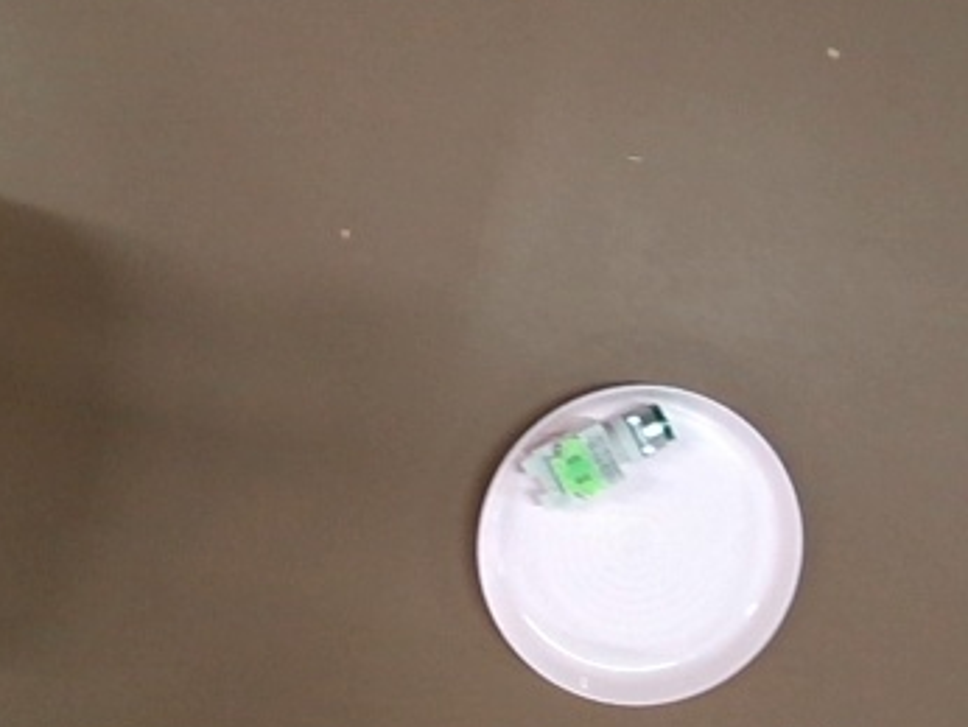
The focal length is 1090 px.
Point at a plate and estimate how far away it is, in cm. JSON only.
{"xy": [633, 596], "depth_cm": 62.8}
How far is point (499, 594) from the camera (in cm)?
61.2
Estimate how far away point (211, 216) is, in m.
0.599
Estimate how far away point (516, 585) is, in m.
0.618
